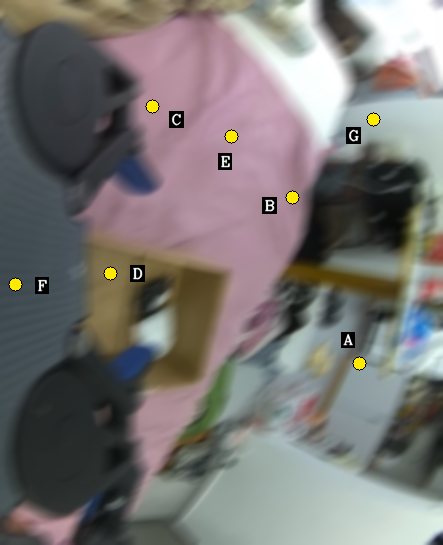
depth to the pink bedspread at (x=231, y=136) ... 38.9cm
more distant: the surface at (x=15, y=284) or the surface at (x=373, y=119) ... The surface at (x=373, y=119)
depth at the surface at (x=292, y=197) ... 49.0cm
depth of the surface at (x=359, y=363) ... 200.3cm
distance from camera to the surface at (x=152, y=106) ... 29.4cm
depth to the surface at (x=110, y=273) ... 29.9cm
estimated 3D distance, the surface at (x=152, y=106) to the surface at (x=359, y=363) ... 250.1cm
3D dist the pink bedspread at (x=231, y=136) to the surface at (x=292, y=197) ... 18.3cm
